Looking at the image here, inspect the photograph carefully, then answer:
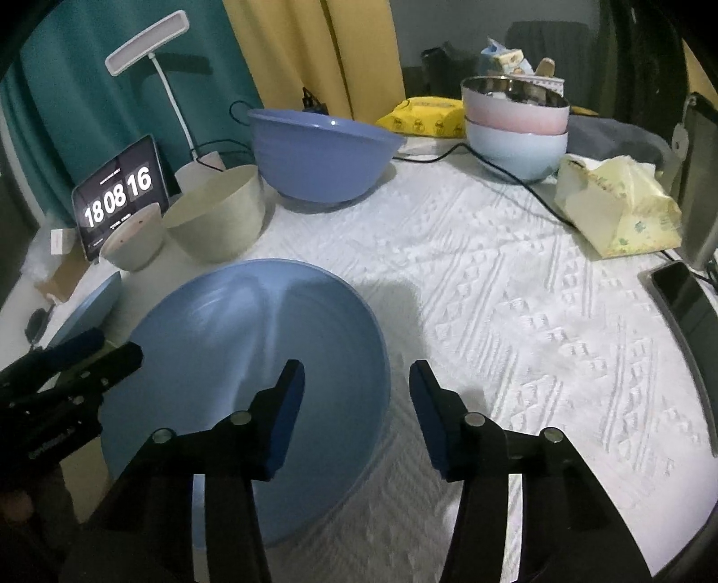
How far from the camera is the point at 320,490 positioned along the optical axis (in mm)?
103

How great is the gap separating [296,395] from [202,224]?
188 mm

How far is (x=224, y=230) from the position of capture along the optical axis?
0.755ft

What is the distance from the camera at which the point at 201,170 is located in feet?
1.233

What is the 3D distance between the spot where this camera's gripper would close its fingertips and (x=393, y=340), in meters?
0.038

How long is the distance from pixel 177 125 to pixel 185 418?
18.95 inches

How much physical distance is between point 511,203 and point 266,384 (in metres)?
0.257

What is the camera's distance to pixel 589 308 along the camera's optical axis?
0.134 metres

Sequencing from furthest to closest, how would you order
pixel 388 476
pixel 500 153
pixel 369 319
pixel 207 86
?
1. pixel 207 86
2. pixel 500 153
3. pixel 369 319
4. pixel 388 476

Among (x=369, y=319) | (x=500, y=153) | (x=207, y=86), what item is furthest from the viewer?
(x=207, y=86)

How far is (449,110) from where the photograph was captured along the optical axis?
0.300 metres

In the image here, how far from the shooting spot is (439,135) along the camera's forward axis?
0.323 meters

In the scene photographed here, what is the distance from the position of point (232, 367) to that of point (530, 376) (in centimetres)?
17.9

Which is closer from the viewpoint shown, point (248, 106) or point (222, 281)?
point (222, 281)

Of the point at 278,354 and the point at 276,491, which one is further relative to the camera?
the point at 278,354

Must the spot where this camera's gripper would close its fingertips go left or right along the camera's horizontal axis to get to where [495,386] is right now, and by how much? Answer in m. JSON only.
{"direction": "right", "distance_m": 0.071}

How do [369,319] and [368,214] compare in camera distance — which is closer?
[369,319]

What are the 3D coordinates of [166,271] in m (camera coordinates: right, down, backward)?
(-0.235, -0.025, -0.283)

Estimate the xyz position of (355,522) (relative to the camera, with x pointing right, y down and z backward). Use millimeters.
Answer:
(0, 106, -94)

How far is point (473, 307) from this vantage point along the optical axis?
6.34 inches

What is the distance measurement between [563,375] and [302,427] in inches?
5.65

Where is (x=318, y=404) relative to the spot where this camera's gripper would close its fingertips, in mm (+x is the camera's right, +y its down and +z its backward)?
(-21, 23, -7)

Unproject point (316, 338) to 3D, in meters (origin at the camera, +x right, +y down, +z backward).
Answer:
(-0.024, 0.028, -0.165)

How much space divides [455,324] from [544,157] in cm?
19.4

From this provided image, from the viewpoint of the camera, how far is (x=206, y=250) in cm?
24.1

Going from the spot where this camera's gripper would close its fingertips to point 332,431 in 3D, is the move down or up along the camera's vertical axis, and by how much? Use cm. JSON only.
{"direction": "down", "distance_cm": 3.3}

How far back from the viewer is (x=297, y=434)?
0.416 feet
